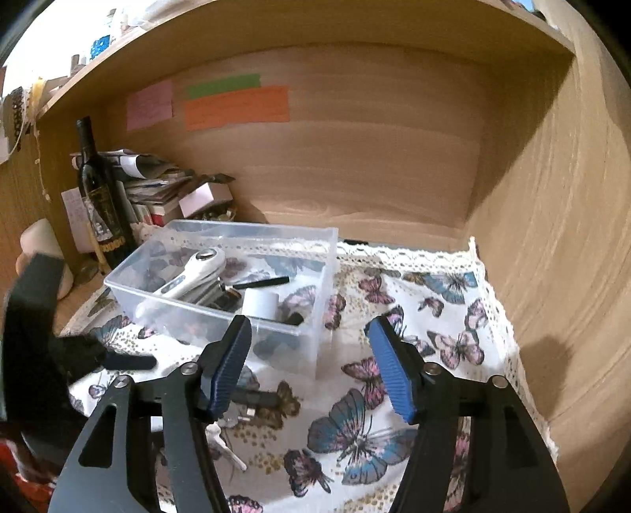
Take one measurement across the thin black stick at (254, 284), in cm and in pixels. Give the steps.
Actual size: about 7.8 cm
Endpoints: (232, 288), (289, 279)
Apparent size = sqrt((289 - 232)^2 + (288 - 279)^2) = 58 px
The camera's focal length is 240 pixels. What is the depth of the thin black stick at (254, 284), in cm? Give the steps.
Depth = focal length * actual size / apparent size = 240 * 7.8 / 58 = 32.3 cm
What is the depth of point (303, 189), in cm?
41.0
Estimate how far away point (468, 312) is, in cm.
27.0
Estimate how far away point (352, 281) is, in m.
0.33
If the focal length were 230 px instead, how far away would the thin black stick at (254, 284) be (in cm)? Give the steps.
Depth = focal length * actual size / apparent size = 230 * 7.8 / 58 = 30.9 cm
